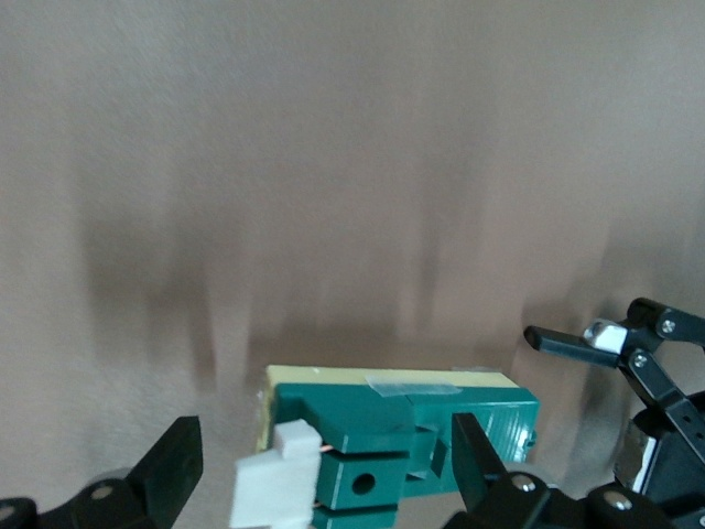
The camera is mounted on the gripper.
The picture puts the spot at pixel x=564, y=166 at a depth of 20 centimetres.
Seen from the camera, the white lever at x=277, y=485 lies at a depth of 13 centimetres.
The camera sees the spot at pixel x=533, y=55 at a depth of 19 centimetres.
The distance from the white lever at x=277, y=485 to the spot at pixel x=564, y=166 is 19 centimetres.
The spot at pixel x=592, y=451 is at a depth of 26 centimetres.
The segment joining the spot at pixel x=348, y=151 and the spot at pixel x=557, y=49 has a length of 11 centimetres.
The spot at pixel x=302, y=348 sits 18 centimetres from the camera.
